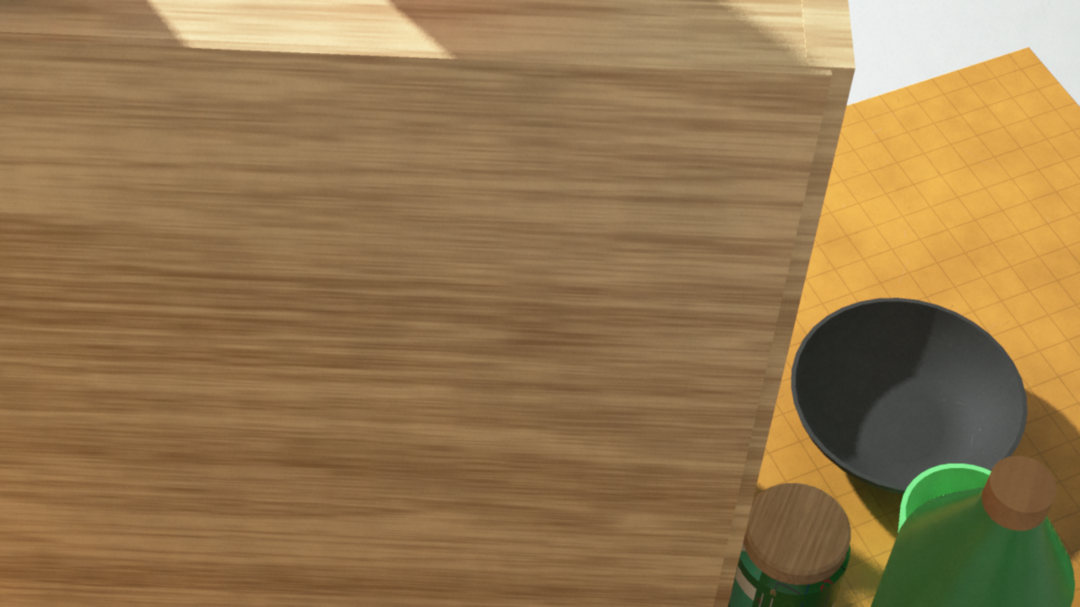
Compute the depth of the jar seen at column 792, row 550 in camera coordinates.
99.8 cm
Compute the depth of the bowl seen at column 906, row 391 in camera coordinates.
120.1 cm
Compute the depth of point column 815, row 56 in camera coordinates.
63.6 cm
Compute the depth of point column 950, row 352 in camera coordinates.
120.1 cm
